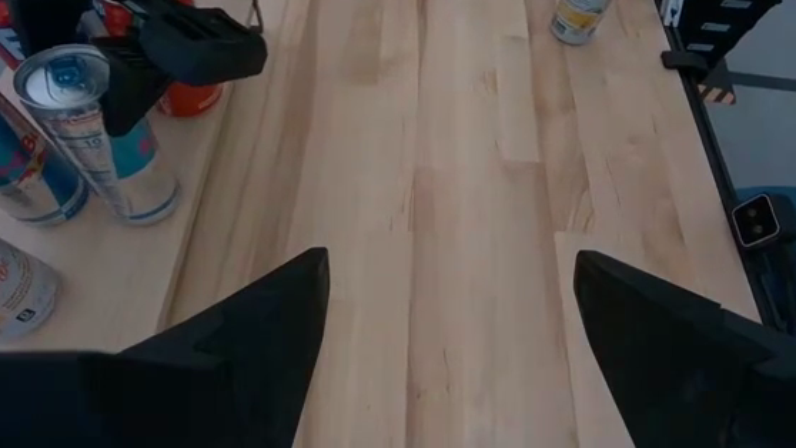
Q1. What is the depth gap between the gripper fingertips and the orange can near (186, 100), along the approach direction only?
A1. 12.1 in

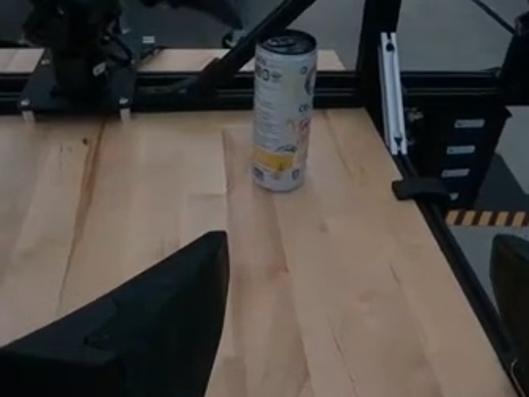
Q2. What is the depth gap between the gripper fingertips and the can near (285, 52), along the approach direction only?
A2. 14.2 in

